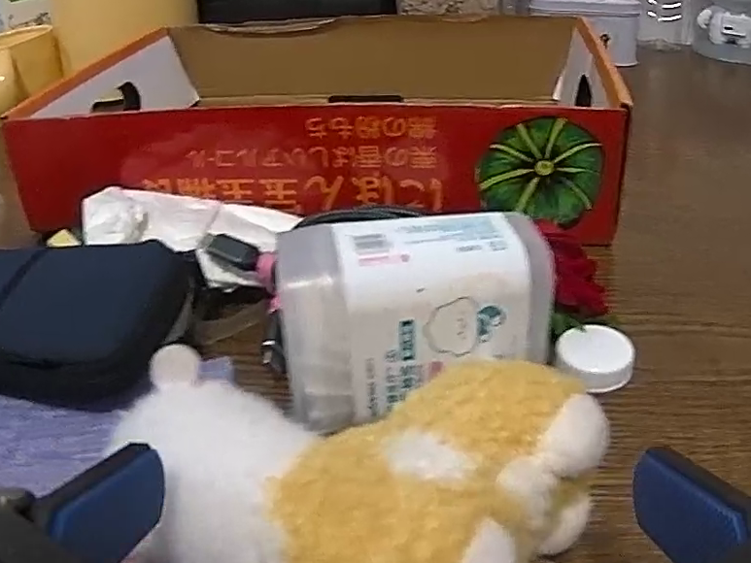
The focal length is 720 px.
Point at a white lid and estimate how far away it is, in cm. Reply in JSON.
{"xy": [595, 357], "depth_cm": 25.6}
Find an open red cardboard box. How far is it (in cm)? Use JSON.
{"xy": [323, 163], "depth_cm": 33.8}
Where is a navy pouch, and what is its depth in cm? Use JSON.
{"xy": [51, 309], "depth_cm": 24.4}
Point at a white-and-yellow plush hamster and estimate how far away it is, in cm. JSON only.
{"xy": [391, 513], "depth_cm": 14.1}
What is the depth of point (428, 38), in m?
0.520
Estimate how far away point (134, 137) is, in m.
0.342
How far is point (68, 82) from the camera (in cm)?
41.2
